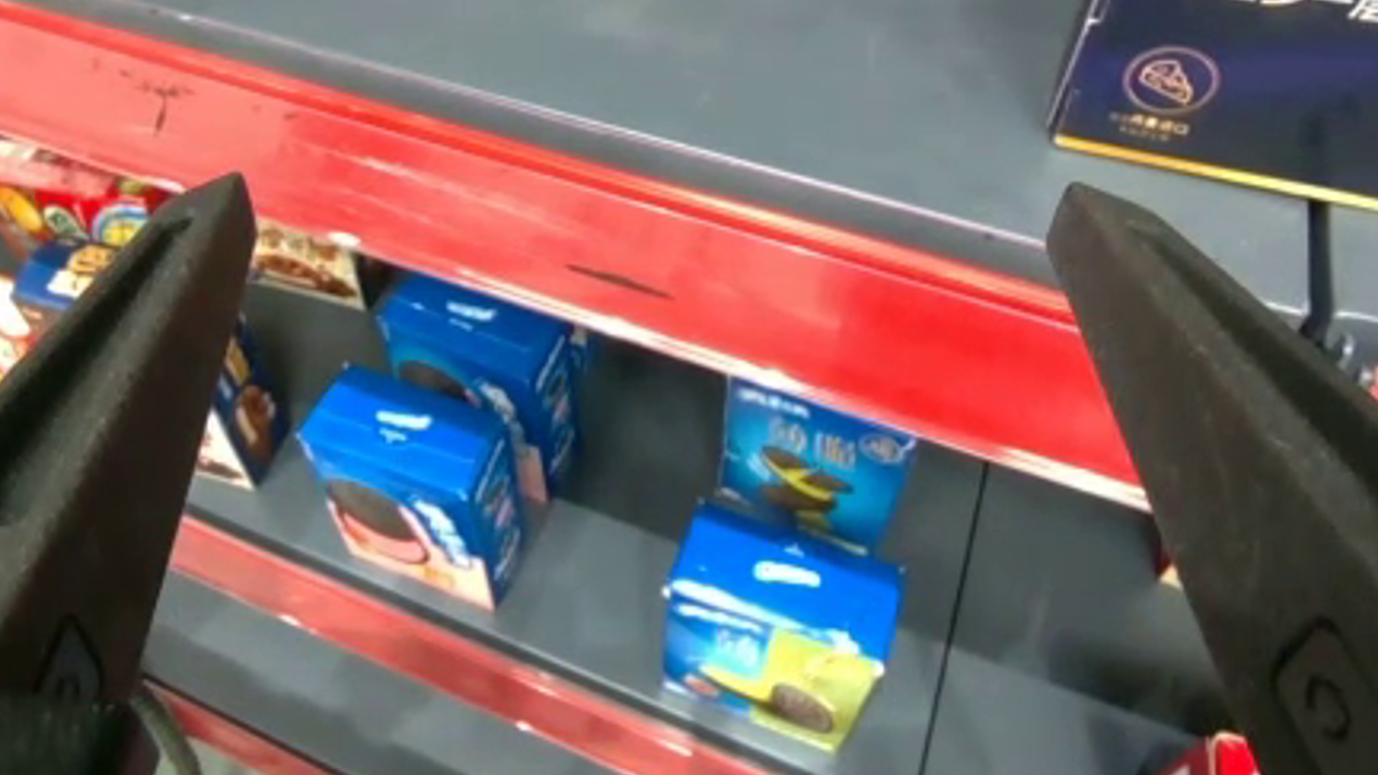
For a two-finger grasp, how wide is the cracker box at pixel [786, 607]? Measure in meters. 0.096 m
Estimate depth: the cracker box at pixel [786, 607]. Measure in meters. 0.459 m
